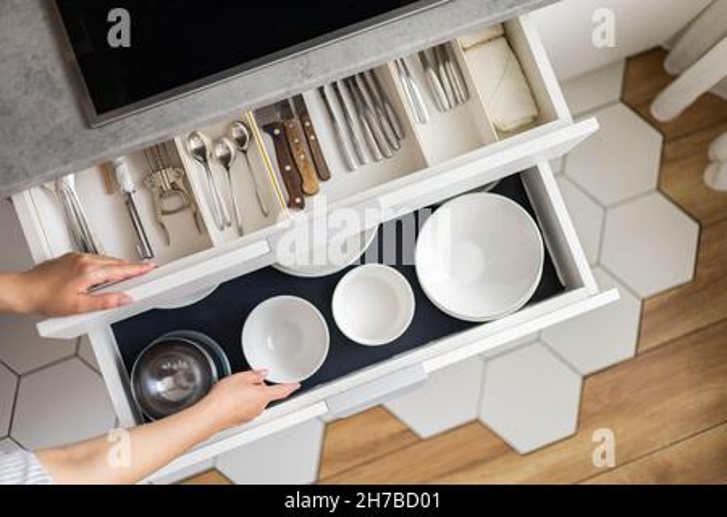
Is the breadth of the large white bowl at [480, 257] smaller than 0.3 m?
Yes.
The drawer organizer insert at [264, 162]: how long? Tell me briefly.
Maybe 0.85 m.
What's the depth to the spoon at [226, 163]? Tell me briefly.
Estimated at 1.77 m.
